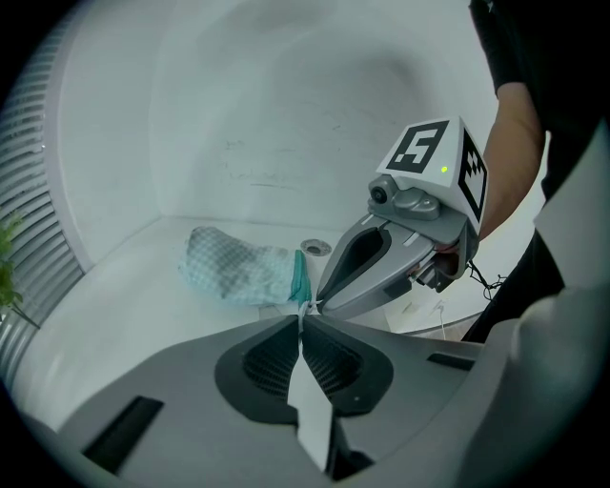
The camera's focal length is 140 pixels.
- point (232, 185) depth estimate: 349 mm
- greater camera distance (point (300, 111), the pouch): Point (300, 111)
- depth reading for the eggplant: Not in view
